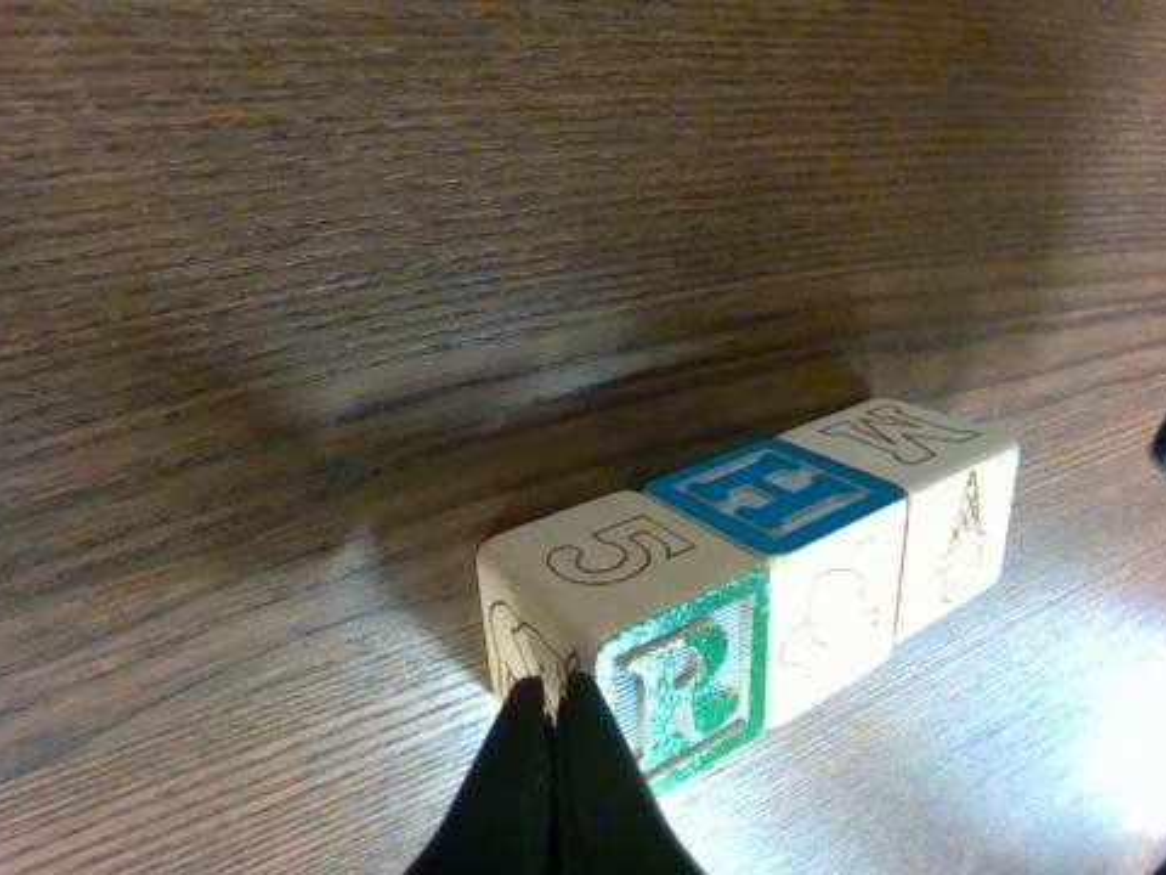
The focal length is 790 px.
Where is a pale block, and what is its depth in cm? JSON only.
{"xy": [938, 453], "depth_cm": 13.3}
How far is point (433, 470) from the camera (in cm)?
11.0
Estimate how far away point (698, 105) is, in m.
0.12
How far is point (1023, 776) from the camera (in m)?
0.27
